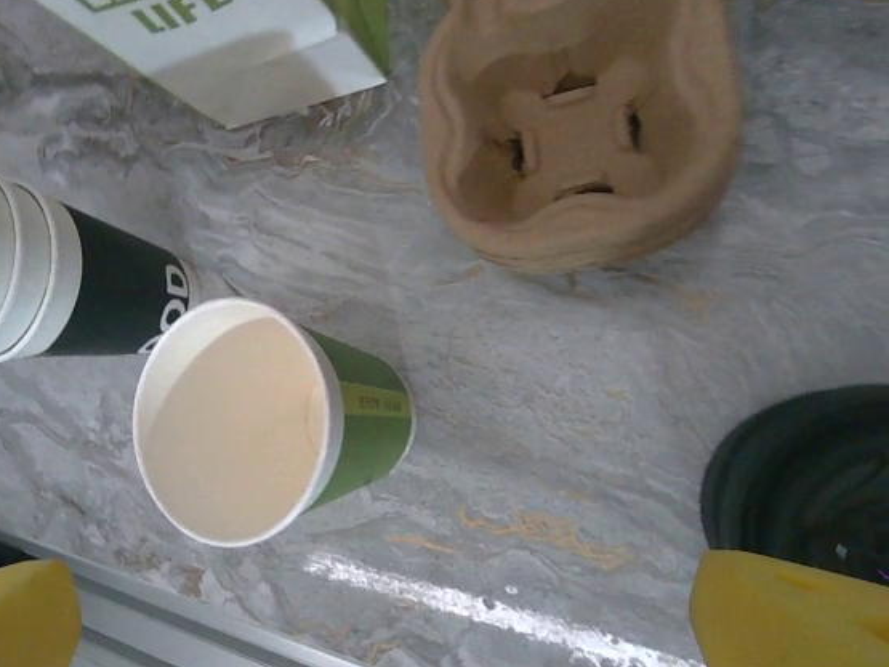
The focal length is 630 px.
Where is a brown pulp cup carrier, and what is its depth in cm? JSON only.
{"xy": [580, 84], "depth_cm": 25.5}
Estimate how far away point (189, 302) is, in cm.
36.6
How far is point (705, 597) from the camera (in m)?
0.091
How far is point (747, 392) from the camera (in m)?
0.248
